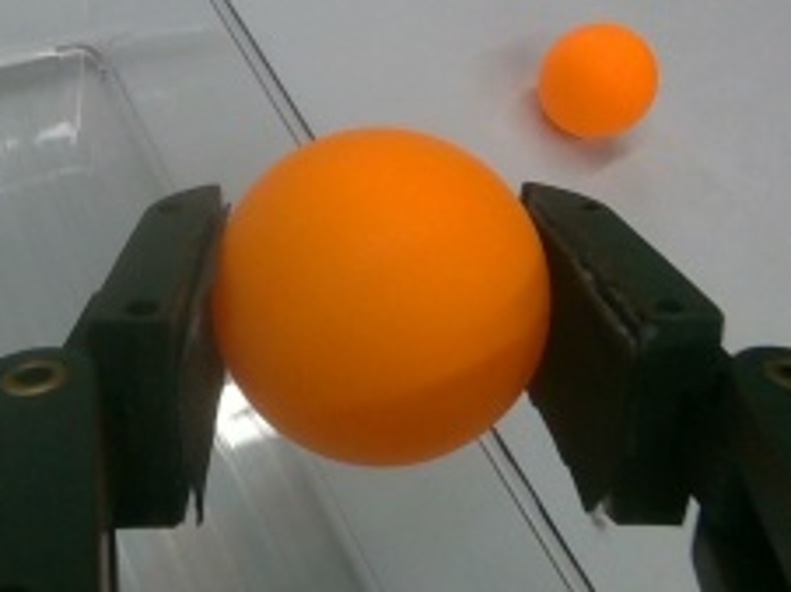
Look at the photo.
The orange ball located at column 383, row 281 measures 34 mm across.
